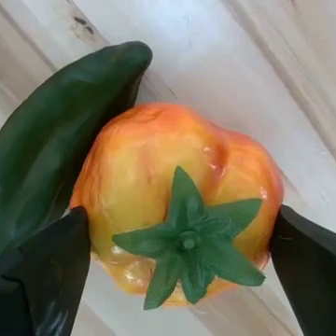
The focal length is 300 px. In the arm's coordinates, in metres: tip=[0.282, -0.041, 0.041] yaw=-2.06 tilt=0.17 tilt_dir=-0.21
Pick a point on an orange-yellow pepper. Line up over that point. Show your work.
Orange-yellow pepper: pixel (166, 186)
Spot straight below the gripper: (182, 221)
Error right in the picture ≈ -0.006 m
Error up in the picture ≈ 0.017 m
Picture right, in the arm's axes = (cos(yaw), sin(yaw)) = (cos(-2.06), sin(-2.06)) = (-0.470, -0.883)
Picture up, in the arm's axes = (-sin(yaw), cos(yaw)) = (0.883, -0.470)
Move = error right × picture right + error up × picture up = -0.006 × (-0.470, -0.883) + 0.017 × (0.883, -0.470) = (0.018, -0.003) m
New position = tip + move = (0.282, -0.041) + (0.018, -0.003) = (0.300, -0.044) m
Distance to move = √(0.018² + (-0.003)²) = 0.018 m
Lined up already (within 0.02 m)? 0.018 < 0.02, so yes
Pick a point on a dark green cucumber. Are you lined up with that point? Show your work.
Dark green cucumber: pixel (35, 168)
Spot straight below the gripper: (182, 221)
Error right in the picture ≈ -0.062 m
Error up in the picture ≈ 0.015 m
Picture right, in the arm's axes = (cos(yaw), sin(yaw)) = (cos(-2.06), sin(-2.06)) = (-0.470, -0.883)
Picture up, in the arm's axes = (-sin(yaw), cos(yaw)) = (0.883, -0.470)
Move = error right × picture right + error up × picture up = -0.062 × (-0.470, -0.883) + 0.015 × (0.883, -0.470) = (0.042, 0.048) m
New position = tip + move = (0.282, -0.041) + (0.042, 0.048) = (0.324, 0.007) m
Distance to move = √(0.042² + 0.048²) = 0.064 m
Lined up (within 0.02 m)? 0.064 ≥ 0.02, so no
